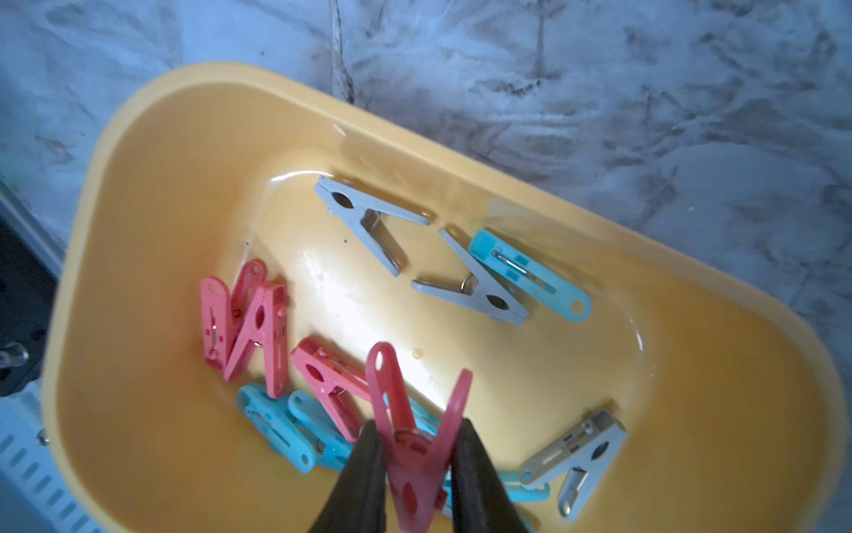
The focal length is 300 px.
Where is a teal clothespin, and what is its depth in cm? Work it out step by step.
Position in the image: (563, 296)
Opposite edges: (472, 239), (589, 314)
Apparent size = √((589 - 472)² + (314 - 239)²) = 139 px
Real size ≈ 6.0 cm
Distance from the camera = focal length × real size / apparent size = 300 × 6.0 / 139 = 12.9 cm
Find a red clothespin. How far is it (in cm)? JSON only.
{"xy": [418, 458], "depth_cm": 8.3}
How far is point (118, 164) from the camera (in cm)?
9.4
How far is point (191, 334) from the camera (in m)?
0.15
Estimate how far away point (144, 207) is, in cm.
10.9
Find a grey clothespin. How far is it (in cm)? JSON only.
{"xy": [353, 206], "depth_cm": 14.4}
